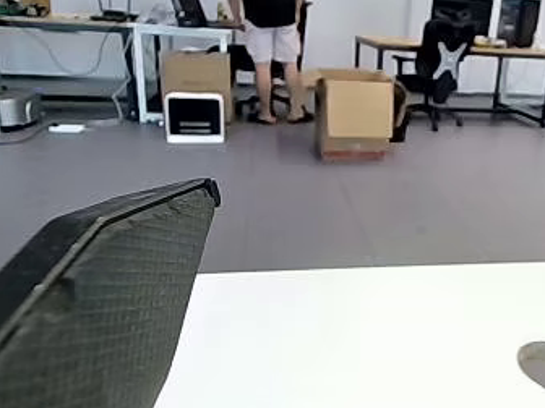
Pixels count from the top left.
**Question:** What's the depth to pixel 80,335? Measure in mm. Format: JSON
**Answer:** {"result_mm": 69}

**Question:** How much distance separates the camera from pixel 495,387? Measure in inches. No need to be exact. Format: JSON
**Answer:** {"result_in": 13}

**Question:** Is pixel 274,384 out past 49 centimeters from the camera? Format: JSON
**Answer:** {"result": false}

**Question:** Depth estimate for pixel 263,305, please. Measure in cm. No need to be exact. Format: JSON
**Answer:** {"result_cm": 43}

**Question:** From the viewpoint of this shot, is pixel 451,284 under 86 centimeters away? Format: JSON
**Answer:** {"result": true}

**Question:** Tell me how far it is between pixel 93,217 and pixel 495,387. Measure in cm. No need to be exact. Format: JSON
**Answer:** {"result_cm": 34}

